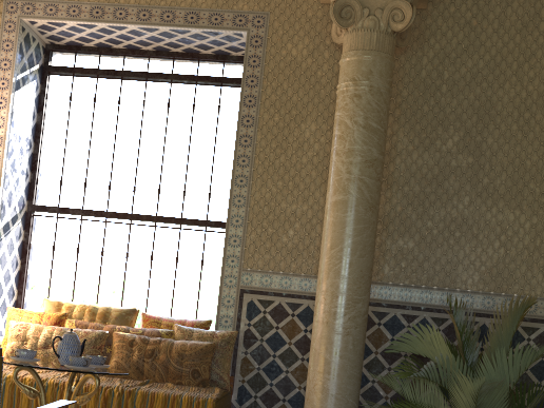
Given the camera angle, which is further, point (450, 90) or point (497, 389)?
point (450, 90)

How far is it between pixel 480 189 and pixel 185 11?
13.3 ft

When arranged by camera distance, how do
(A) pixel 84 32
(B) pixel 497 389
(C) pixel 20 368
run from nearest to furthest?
(C) pixel 20 368
(B) pixel 497 389
(A) pixel 84 32

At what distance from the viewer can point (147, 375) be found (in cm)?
999

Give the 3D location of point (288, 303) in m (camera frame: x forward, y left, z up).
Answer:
(10.77, -0.19, -1.15)

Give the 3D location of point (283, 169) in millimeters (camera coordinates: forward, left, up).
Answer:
(11015, -125, 397)

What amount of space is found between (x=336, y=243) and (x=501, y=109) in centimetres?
259

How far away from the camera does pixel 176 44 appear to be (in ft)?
39.6

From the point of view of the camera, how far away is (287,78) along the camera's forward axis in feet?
36.7

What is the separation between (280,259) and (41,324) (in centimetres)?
286

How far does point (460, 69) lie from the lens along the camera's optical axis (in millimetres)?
11014

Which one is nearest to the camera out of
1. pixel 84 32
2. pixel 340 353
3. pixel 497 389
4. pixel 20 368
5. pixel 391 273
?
pixel 20 368

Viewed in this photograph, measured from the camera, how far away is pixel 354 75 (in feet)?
33.4

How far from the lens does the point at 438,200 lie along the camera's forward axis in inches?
425

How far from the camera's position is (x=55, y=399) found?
9.49m

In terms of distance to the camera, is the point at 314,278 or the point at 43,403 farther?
the point at 314,278

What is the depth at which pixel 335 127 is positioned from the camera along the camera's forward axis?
10.3 m

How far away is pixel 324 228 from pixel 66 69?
14.7 ft

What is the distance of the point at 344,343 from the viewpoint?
31.9 feet

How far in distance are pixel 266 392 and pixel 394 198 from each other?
267 centimetres

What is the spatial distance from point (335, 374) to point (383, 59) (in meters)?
3.37

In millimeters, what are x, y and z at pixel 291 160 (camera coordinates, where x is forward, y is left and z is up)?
(11026, -223, 494)

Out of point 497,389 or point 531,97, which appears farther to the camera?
point 531,97
